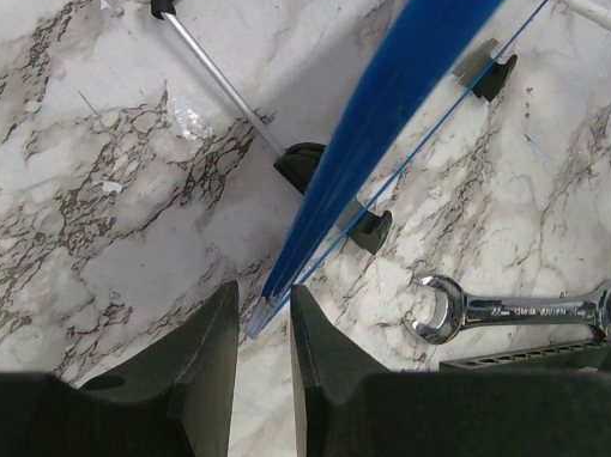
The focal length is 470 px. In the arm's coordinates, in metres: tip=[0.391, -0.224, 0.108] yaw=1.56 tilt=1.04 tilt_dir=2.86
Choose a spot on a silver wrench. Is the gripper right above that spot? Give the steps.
Silver wrench: pixel (461, 312)
Spot straight below the gripper: (196, 291)
Gap right in the picture ~ 0.163 m
Gap up in the picture ~ -0.014 m
Picture right, in the arm's axes = (cos(yaw), sin(yaw)) = (cos(1.56), sin(1.56)) = (0.011, 1.000)
Picture up, in the arm's axes = (-sin(yaw), cos(yaw)) = (-1.000, 0.011)
Move = gap right * picture right + gap up * picture up = 0.163 * (0.011, 1.000) + (-0.014) * (-1.000, 0.011) = (0.016, 0.163) m
New position = tip + move = (0.391, -0.224) + (0.016, 0.163) = (0.407, -0.061) m
Length of the move = sqrt(0.016**2 + 0.163**2) = 0.164 m
Lined up (within 0.02 m)? 0.164 >= 0.02, so no
